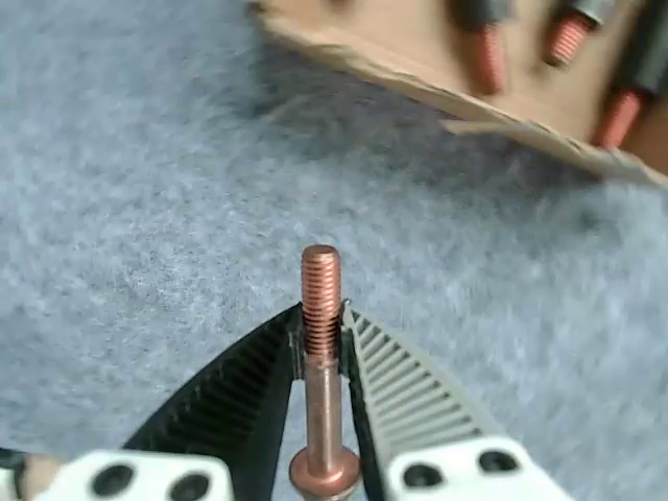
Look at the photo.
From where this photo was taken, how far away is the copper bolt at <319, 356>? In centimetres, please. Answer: 12.2 centimetres
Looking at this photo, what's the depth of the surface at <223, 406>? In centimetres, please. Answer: 9.4 centimetres
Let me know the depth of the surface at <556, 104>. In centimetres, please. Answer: 18.6 centimetres
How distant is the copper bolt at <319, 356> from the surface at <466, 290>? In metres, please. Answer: 0.100 metres
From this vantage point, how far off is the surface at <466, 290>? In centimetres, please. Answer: 20.1 centimetres
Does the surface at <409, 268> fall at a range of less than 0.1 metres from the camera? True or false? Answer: False
